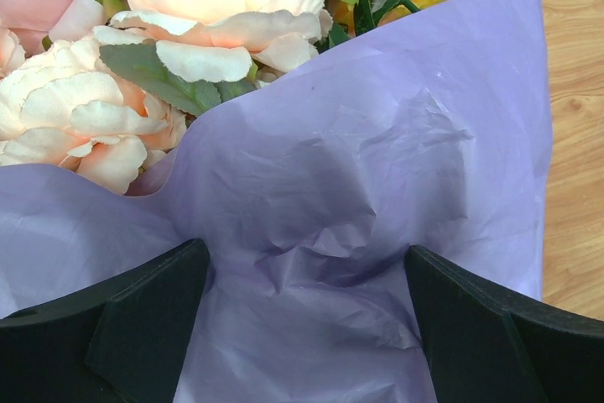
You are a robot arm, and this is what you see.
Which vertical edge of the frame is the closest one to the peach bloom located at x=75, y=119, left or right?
left

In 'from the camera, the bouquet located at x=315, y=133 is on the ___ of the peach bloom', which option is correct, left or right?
right

